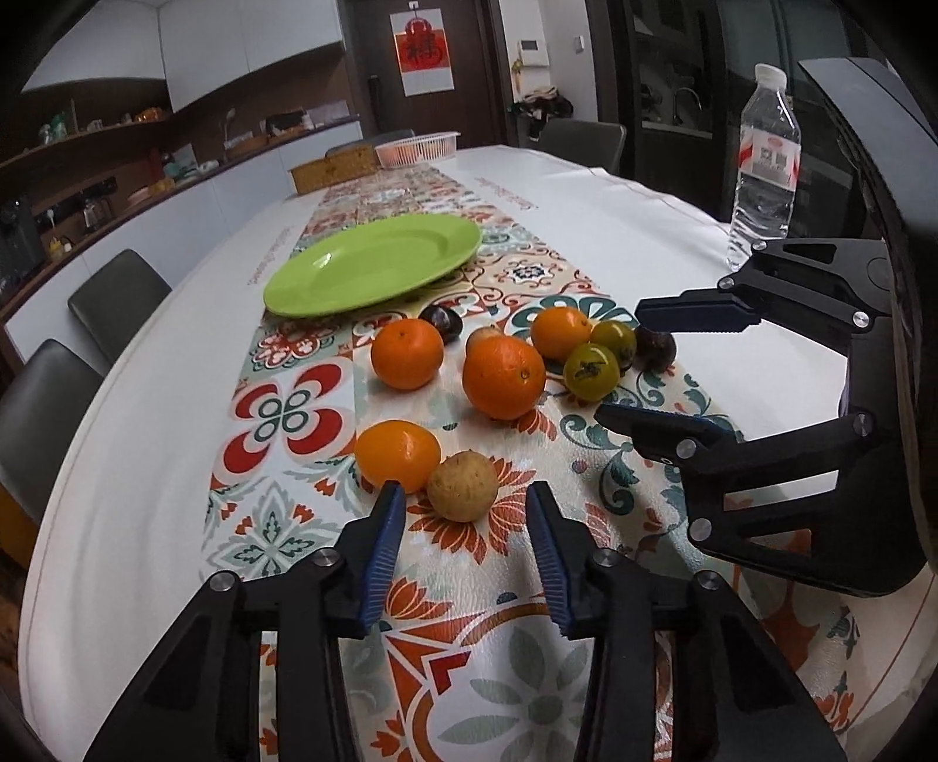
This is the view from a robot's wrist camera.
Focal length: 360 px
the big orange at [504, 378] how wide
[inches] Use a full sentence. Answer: To fit around the big orange at [504, 378], the fingers should spread 1.6in.
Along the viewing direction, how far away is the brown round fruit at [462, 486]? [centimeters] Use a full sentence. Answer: Seen from the camera, the brown round fruit at [462, 486] lies at a depth of 13.2cm.
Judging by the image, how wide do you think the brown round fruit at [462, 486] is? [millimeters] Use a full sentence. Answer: From the image, the width of the brown round fruit at [462, 486] is estimated at 27mm.
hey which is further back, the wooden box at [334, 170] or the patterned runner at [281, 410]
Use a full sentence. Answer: Between the patterned runner at [281, 410] and the wooden box at [334, 170], the one that lies farther from the camera is the wooden box.
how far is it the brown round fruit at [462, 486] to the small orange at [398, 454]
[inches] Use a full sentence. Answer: The distance from the brown round fruit at [462, 486] to the small orange at [398, 454] is 1.2in.
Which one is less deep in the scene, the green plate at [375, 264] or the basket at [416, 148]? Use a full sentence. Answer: Between the green plate at [375, 264] and the basket at [416, 148], the lens is nearest to the green plate.
